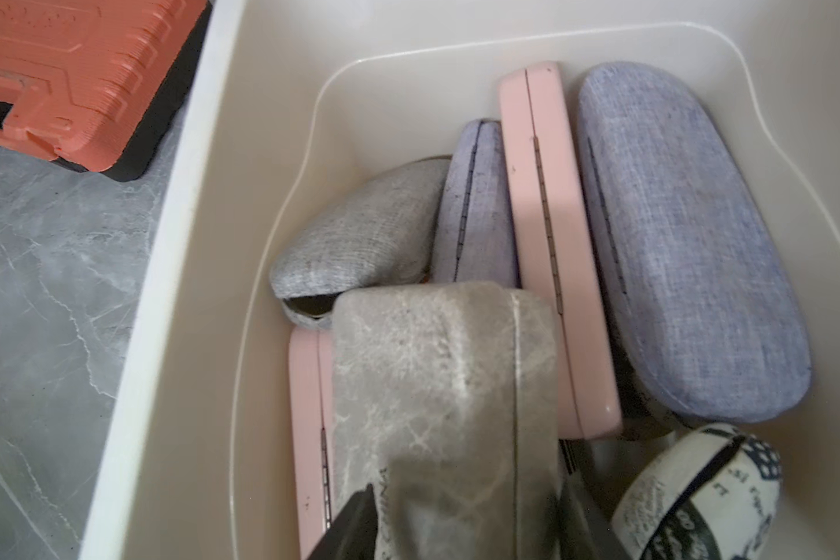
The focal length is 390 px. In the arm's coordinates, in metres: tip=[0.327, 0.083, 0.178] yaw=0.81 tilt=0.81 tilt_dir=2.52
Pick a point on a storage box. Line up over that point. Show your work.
Storage box: pixel (361, 44)
Where the gripper would land: (456, 513)
Gap right in the image ≈ -0.053 m
Gap up in the image ≈ 0.184 m
Image right, in the arm's axes = (cos(yaw), sin(yaw)) = (cos(0.81), sin(0.81)) = (0.689, 0.724)
Image up, in the arm's axes = (-sin(yaw), cos(yaw)) = (-0.724, 0.689)
Move = gap right × image right + gap up × image up = -0.053 × (0.689, 0.724) + 0.184 × (-0.724, 0.689) = (-0.170, 0.088) m
New position = tip + move = (0.327, 0.083) + (-0.170, 0.088) = (0.157, 0.171) m
Length of the move = √((-0.170)² + 0.088²) = 0.191 m
Lined up before the move (within 0.02 m)? 0.191 ≥ 0.02, so no
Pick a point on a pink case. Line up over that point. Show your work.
Pink case: pixel (546, 196)
Where the gripper would land: (456, 513)
Gap right in the image ≈ 0.032 m
Gap up in the image ≈ 0.106 m
Image right, in the arm's axes = (cos(yaw), sin(yaw)) = (cos(0.81), sin(0.81)) = (0.689, 0.724)
Image up, in the arm's axes = (-sin(yaw), cos(yaw)) = (-0.724, 0.689)
Move = gap right × image right + gap up × image up = 0.032 × (0.689, 0.724) + 0.106 × (-0.724, 0.689) = (-0.055, 0.096) m
New position = tip + move = (0.327, 0.083) + (-0.055, 0.096) = (0.272, 0.179) m
Length of the move = √((-0.055)² + 0.096²) = 0.111 m
Lined up before the move (within 0.02 m)? 0.111 ≥ 0.02, so no
